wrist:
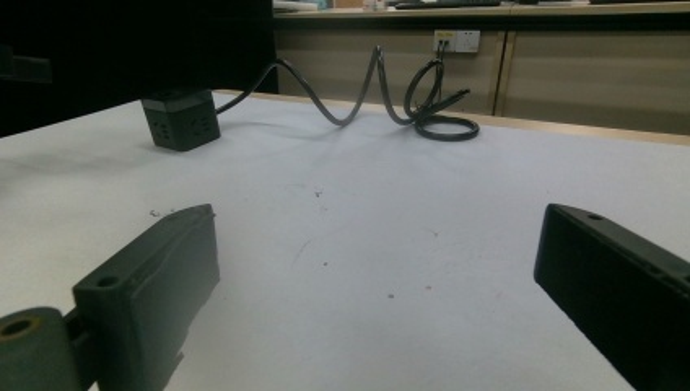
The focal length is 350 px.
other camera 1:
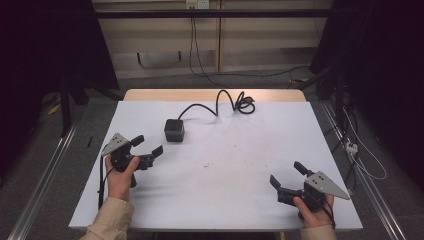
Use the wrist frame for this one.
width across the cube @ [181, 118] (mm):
74
